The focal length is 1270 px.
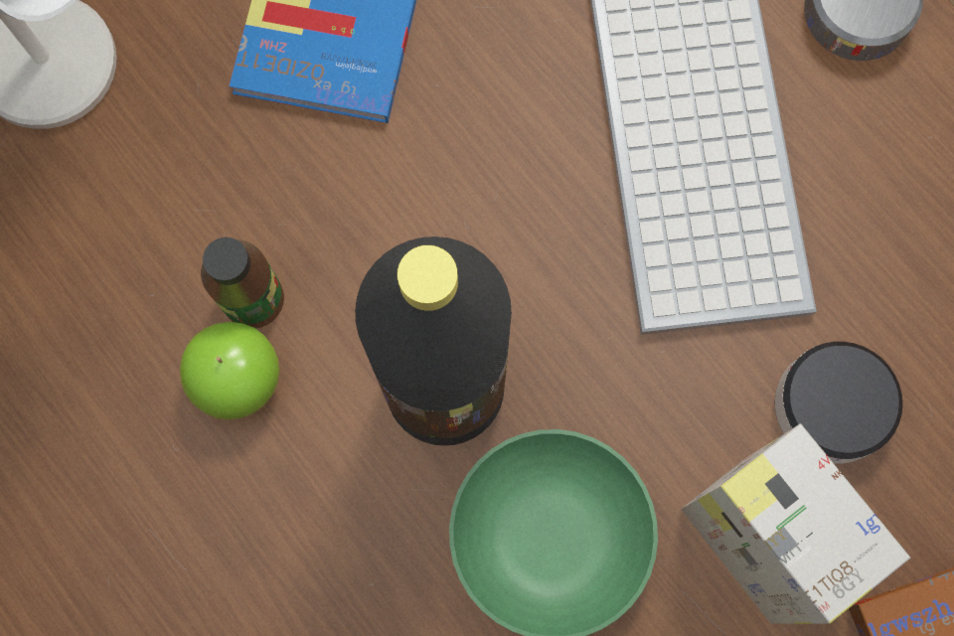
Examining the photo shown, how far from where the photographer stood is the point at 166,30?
100.8cm

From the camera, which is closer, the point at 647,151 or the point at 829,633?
the point at 829,633

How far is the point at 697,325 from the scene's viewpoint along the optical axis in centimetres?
93.7

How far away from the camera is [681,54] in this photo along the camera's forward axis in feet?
3.224

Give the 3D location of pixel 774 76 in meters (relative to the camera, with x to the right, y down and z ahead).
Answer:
(0.233, -0.190, 0.997)

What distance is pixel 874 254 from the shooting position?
0.962 m

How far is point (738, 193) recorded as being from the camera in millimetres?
956

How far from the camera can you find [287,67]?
0.983 meters

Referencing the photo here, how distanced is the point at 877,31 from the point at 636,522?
416 mm

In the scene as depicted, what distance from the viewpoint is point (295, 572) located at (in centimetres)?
90.8

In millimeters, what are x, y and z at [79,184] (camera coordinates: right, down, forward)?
(-305, -103, 978)

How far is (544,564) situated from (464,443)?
0.104 meters

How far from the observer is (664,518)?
0.916 meters

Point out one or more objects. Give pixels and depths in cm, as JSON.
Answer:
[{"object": "can", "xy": [841, 399], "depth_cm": 90.1}, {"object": "bowl", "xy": [553, 534], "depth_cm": 91.0}]

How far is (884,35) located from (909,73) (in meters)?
0.048

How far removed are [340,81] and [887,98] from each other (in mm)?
426

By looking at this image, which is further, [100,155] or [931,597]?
[100,155]

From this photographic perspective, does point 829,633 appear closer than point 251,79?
Yes
